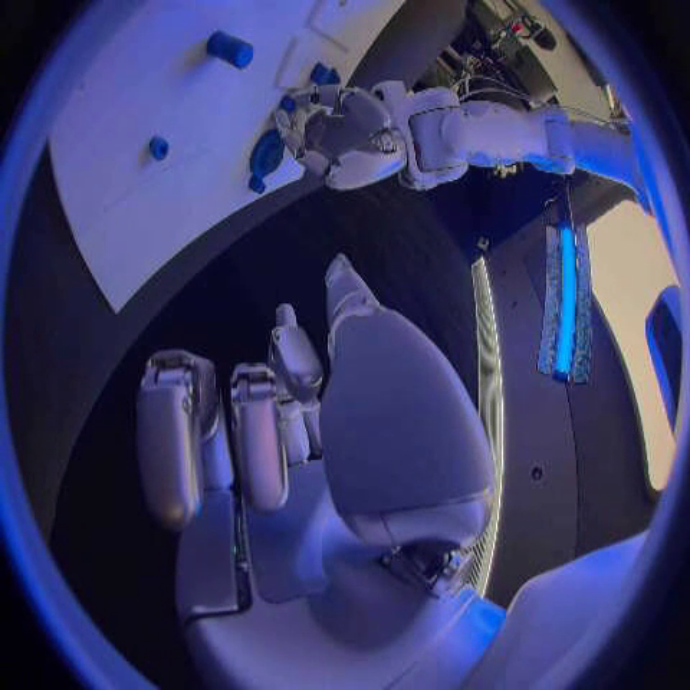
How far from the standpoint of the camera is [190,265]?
247mm

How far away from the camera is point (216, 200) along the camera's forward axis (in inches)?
7.72

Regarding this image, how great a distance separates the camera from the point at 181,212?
154mm

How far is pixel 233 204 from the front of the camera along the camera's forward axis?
23.5 cm

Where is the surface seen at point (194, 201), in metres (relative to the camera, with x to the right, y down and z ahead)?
(-0.169, -0.131, 0.163)

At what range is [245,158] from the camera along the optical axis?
0.188m

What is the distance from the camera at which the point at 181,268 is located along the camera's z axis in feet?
0.753

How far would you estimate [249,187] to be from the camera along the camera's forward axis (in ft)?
0.786

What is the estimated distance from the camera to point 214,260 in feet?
0.982

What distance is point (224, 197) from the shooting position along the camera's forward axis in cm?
20.7

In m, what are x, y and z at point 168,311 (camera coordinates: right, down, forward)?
(-0.274, -0.041, 0.234)

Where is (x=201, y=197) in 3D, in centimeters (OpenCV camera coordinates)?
(-16.5, -13.9, 16.9)
